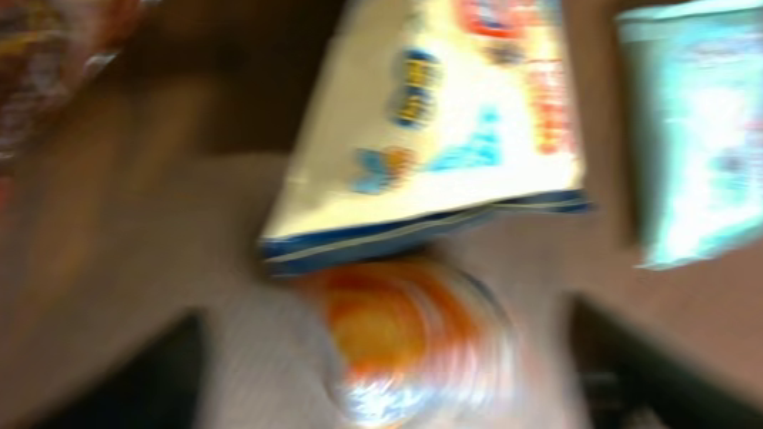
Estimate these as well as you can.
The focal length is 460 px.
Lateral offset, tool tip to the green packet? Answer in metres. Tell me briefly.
Should be 0.154 m right.

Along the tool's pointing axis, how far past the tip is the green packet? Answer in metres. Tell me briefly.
The green packet is 0.147 m ahead.

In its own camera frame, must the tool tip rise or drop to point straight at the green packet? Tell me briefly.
Up from the camera's view.

